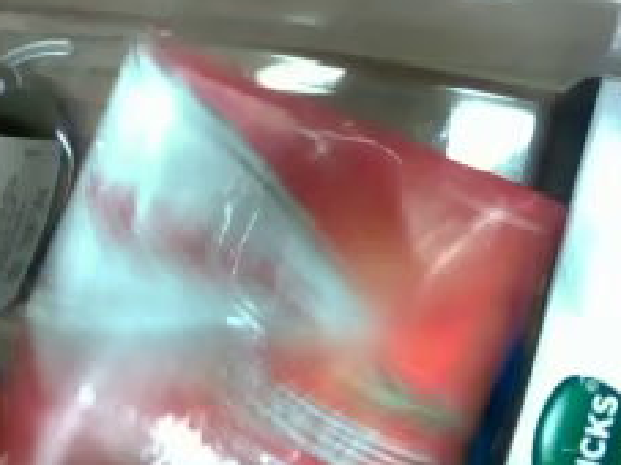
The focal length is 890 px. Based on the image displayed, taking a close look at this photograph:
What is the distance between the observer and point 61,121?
17.9 cm

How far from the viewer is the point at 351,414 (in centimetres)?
14.2

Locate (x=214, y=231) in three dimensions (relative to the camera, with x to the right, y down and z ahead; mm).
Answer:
(-15, 0, 140)

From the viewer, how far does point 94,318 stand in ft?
0.470

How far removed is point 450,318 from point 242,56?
6.9 cm

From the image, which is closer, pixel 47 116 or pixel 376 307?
pixel 376 307

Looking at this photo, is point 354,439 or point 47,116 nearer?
point 354,439

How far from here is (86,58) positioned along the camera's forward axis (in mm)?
180

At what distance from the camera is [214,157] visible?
0.140 meters

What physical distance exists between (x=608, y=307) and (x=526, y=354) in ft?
0.046

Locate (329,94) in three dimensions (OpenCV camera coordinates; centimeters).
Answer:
(0.3, -2.7, 17.7)

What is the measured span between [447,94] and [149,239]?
0.067 meters

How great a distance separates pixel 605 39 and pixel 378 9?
0.136 feet

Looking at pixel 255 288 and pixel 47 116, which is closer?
pixel 255 288

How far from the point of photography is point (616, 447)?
144 millimetres

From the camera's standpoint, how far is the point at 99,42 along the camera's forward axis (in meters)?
0.179

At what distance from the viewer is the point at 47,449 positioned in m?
0.145

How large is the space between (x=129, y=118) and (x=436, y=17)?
0.066 metres

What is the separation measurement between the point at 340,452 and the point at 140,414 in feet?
0.108

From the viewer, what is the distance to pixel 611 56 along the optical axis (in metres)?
0.174

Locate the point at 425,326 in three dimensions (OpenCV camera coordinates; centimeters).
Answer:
(1.7, 1.5, 14.1)
